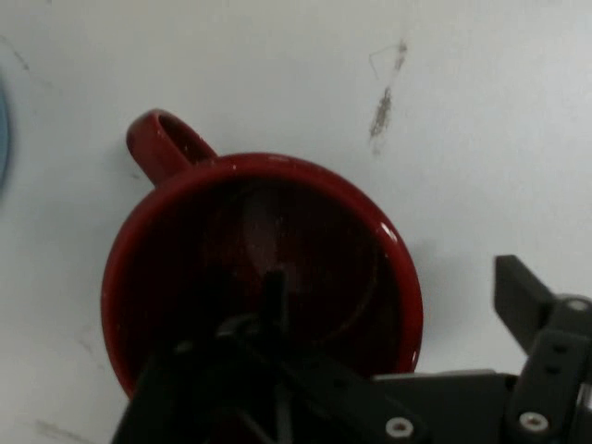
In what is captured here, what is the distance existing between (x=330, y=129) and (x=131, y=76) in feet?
0.309

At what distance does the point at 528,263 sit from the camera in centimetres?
25.5

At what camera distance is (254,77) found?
25.3 centimetres

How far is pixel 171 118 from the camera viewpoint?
0.792 ft

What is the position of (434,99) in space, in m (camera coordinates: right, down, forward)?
(0.061, -0.054, 0.248)

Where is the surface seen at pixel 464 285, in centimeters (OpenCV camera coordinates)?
(7.8, 3.0, 25.9)

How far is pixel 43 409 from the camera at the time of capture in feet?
0.937

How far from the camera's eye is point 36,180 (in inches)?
10.57

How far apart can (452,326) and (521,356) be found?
3.4 centimetres

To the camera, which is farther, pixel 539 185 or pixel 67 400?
pixel 67 400

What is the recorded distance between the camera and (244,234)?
0.244 metres

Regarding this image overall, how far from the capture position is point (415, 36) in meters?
0.245

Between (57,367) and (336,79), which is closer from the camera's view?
(336,79)

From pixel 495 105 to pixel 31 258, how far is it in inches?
8.97

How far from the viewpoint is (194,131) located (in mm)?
251

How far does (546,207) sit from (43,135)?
9.17 inches

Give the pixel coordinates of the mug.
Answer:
[257,277]
